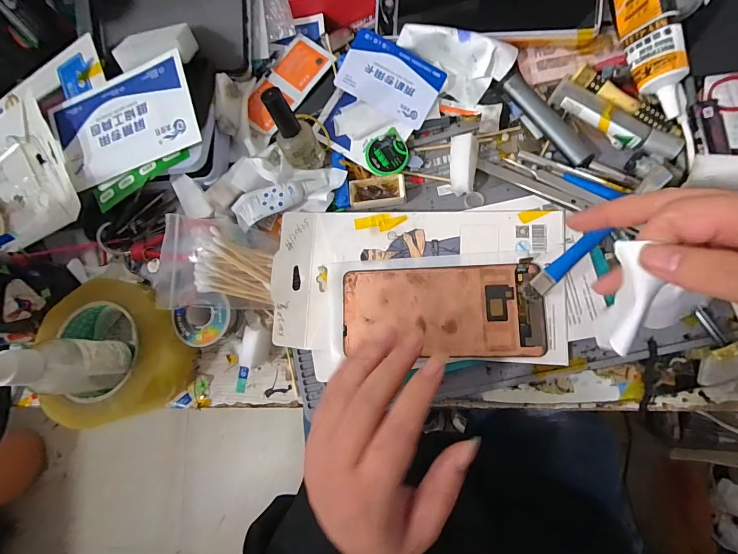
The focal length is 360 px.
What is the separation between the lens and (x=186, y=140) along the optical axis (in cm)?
30.8

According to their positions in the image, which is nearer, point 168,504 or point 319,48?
point 319,48

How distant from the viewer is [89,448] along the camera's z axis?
1.093m

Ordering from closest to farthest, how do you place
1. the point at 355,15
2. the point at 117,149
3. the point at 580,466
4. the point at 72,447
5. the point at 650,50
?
the point at 650,50, the point at 117,149, the point at 355,15, the point at 580,466, the point at 72,447

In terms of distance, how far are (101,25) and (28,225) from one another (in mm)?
204

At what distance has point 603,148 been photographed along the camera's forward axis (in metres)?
0.304

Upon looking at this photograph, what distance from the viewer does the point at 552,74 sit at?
30.9 centimetres

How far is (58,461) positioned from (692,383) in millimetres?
1511

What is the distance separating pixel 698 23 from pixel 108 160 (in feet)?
1.674

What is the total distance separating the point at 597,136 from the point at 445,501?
0.996 ft

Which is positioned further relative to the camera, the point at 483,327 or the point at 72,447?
the point at 72,447

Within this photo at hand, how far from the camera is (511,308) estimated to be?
28.3 centimetres

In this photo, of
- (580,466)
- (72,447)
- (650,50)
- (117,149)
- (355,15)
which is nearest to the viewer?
(650,50)

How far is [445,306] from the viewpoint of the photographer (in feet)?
0.955

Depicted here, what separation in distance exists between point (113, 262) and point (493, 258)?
351mm

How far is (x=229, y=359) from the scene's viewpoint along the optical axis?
33.0cm

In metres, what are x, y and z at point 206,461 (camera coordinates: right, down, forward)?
(-0.517, 0.587, 1.160)

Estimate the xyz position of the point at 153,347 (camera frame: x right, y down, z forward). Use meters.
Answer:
(-0.179, 0.058, 0.304)

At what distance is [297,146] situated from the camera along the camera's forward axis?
1.033ft

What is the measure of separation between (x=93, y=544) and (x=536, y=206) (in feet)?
5.115

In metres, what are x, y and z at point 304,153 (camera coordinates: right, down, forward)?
(-0.056, -0.109, 0.319)

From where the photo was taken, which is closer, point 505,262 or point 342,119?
point 505,262

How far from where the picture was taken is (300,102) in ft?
1.122
